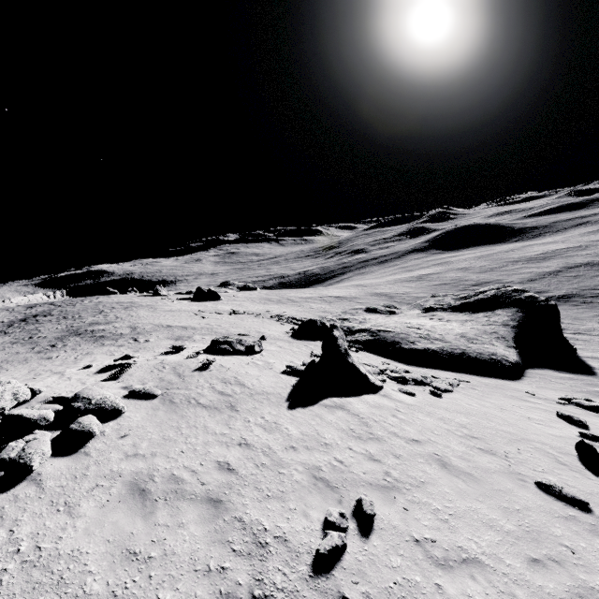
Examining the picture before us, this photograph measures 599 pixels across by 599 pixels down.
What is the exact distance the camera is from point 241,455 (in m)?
8.48

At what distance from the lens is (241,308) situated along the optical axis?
156 ft

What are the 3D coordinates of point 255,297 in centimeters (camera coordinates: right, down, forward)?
(-955, -50, 6431)

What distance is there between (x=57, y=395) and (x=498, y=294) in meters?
41.9

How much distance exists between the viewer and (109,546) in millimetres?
5531

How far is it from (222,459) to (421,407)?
9163 mm

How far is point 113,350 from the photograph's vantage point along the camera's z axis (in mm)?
21656

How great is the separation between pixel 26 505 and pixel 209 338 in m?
18.4

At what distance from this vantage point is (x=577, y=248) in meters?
71.4

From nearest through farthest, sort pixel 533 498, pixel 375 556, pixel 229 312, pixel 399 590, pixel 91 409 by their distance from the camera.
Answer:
pixel 399 590
pixel 375 556
pixel 533 498
pixel 91 409
pixel 229 312

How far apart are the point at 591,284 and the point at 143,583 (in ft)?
209

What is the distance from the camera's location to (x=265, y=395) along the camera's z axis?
1215 centimetres

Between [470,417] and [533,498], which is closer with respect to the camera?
[533,498]

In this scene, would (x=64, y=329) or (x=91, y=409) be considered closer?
(x=91, y=409)

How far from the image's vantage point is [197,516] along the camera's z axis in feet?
21.0

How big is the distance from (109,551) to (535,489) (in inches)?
416

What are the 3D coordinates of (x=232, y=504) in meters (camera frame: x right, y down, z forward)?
(-1.53, 4.66, 6.83)

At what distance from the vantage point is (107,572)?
5.12m

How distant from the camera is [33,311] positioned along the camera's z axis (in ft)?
183

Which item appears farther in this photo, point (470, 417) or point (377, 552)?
point (470, 417)

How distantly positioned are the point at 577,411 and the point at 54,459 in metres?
21.9

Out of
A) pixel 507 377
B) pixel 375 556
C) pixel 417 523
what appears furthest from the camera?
pixel 507 377

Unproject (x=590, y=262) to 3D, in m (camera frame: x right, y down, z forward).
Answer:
(55.91, -7.11, 57.62)
